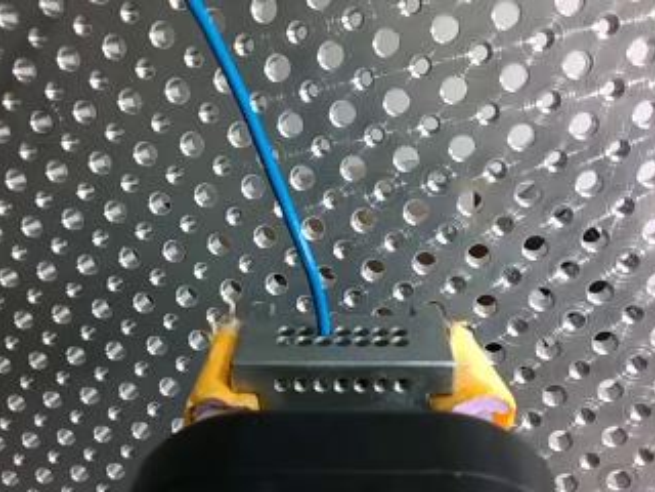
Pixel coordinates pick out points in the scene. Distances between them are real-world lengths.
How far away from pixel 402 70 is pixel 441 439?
0.163 m

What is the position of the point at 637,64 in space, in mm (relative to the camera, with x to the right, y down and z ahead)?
(100, -59, 201)

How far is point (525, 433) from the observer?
24.4 centimetres

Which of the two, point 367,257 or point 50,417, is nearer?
point 367,257

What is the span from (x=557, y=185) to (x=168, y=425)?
193mm

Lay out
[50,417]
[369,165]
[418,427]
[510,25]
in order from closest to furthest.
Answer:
1. [418,427]
2. [510,25]
3. [369,165]
4. [50,417]

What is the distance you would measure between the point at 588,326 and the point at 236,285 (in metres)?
0.138

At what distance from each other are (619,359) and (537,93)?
0.103 m

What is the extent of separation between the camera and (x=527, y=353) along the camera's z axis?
23.5cm

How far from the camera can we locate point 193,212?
24.6 cm

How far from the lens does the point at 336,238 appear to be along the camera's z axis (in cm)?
23.7

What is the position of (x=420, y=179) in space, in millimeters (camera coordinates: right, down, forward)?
(34, -24, 225)

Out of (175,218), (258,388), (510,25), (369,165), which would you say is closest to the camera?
(258,388)

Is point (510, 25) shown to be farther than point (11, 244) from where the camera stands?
No

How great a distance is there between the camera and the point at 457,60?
21.1cm

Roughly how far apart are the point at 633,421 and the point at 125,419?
0.214 metres

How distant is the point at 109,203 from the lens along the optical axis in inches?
9.95

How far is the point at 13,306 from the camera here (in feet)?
0.905

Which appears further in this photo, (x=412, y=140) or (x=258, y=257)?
(x=258, y=257)

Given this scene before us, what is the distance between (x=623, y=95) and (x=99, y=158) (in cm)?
19.4

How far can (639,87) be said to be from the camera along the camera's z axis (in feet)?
0.666

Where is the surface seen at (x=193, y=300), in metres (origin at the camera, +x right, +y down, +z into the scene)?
(-0.057, 0.023, 0.260)

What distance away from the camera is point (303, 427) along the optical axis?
0.079 m
